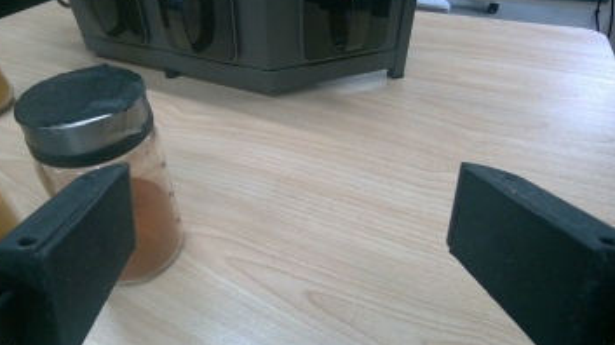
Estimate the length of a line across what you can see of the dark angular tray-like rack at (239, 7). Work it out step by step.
Real size ≈ 36.1 cm
Opposite edges: (77, 20), (413, 20)
Size in pixels = 413 − 77 = 336 px
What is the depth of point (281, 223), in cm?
24.3
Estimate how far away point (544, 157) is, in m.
0.280
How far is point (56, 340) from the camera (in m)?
0.064
